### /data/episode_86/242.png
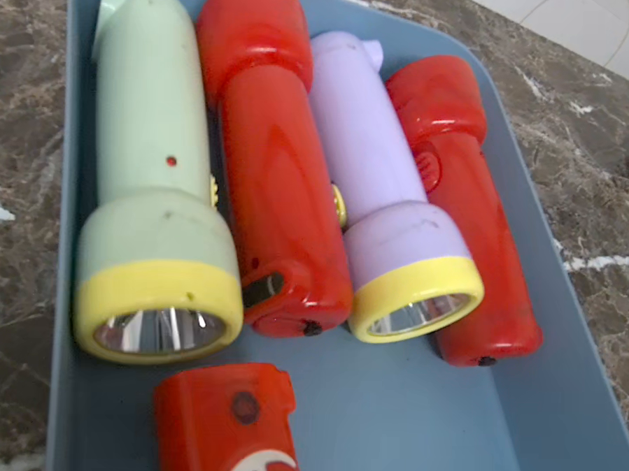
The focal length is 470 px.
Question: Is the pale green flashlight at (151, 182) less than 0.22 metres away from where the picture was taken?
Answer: Yes.

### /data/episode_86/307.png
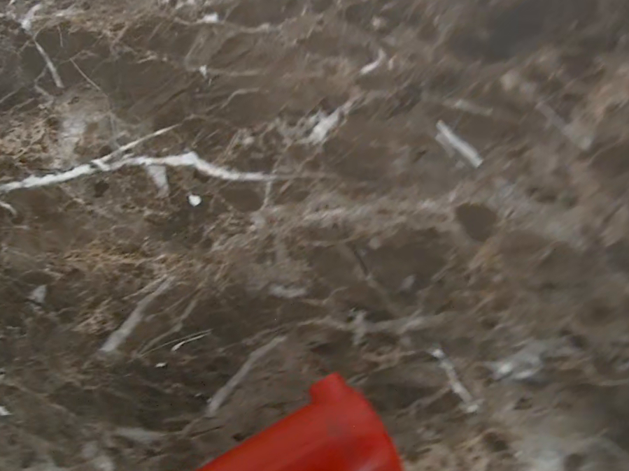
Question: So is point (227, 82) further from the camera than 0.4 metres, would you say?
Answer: No.

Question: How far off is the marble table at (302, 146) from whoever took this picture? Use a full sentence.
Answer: In camera coordinates, the marble table at (302, 146) has a depth of 0.225 metres.

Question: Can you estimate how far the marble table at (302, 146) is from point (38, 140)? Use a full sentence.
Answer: As the crow flies, point (38, 140) to the marble table at (302, 146) is 0.142 metres.

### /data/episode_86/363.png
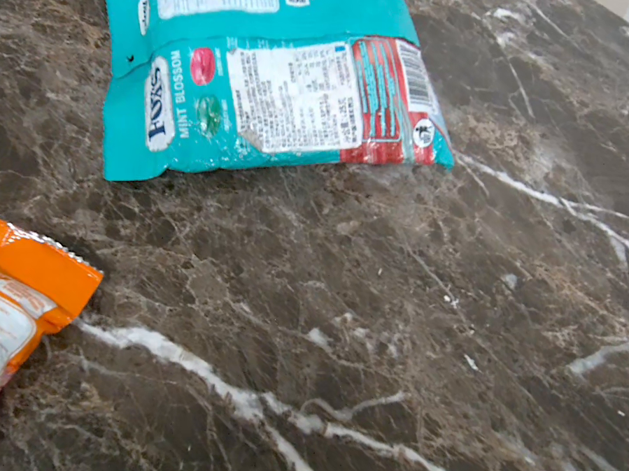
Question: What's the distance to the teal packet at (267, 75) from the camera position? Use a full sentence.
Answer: The teal packet at (267, 75) has a depth from the camera of 0.221 metres.

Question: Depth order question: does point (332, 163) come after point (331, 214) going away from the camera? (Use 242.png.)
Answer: Yes.

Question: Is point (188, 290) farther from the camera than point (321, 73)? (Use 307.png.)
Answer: No.

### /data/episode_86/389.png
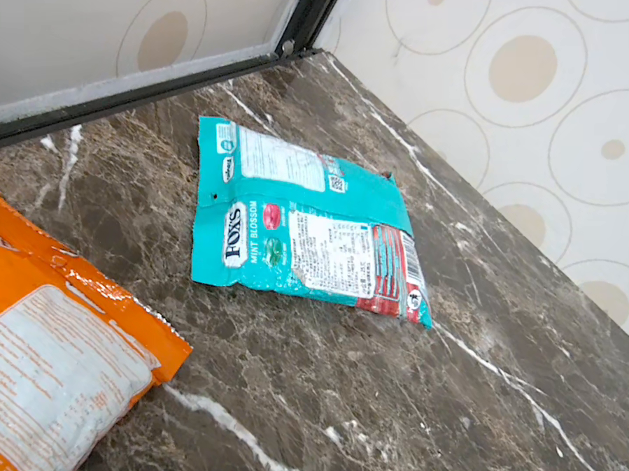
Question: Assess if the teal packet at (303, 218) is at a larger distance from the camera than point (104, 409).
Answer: Yes.

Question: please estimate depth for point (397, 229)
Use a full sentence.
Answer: The depth of point (397, 229) is 0.334 metres.

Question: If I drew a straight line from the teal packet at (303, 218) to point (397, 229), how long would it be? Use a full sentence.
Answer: The distance from the teal packet at (303, 218) to point (397, 229) is 0.071 metres.

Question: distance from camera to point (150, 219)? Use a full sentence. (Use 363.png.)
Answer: From the lens, point (150, 219) is about 0.193 metres away.

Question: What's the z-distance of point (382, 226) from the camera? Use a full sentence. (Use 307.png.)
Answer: Point (382, 226) is at a depth of 0.206 metres.

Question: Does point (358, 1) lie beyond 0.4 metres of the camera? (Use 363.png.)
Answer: No.

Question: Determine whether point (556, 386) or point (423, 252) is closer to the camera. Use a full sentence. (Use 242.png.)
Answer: Comparing point (556, 386) and point (423, 252), the smaller distance from the camera belongs to point (423, 252).

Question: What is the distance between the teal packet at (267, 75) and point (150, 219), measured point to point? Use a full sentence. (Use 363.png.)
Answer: The actual distance between the teal packet at (267, 75) and point (150, 219) is close to 0.083 metres.

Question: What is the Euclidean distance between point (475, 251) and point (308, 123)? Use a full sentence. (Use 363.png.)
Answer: The straight-line distance between point (475, 251) and point (308, 123) is 0.101 metres.

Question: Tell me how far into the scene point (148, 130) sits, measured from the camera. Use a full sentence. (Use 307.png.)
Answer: The z-distance from the camera to point (148, 130) is 0.234 metres.

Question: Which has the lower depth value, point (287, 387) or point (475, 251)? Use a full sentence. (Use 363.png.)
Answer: Point (287, 387) and point (475, 251) differ in depth, and the closer of them is point (287, 387).

